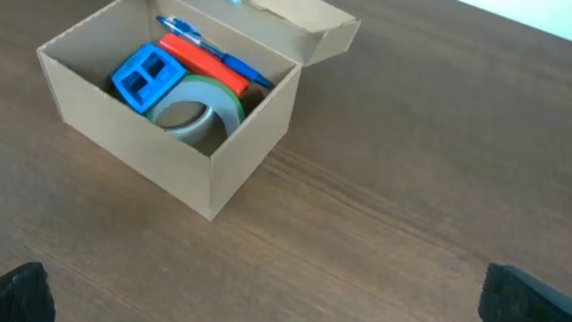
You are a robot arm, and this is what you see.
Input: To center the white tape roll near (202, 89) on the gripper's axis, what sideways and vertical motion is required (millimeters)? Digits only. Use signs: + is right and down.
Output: (-68, 80)
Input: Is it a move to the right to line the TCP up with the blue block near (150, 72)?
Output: no
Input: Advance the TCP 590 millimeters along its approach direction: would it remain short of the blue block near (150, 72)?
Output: no
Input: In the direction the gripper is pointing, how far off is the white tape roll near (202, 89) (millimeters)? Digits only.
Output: 330
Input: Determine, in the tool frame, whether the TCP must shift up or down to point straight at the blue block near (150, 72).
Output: down
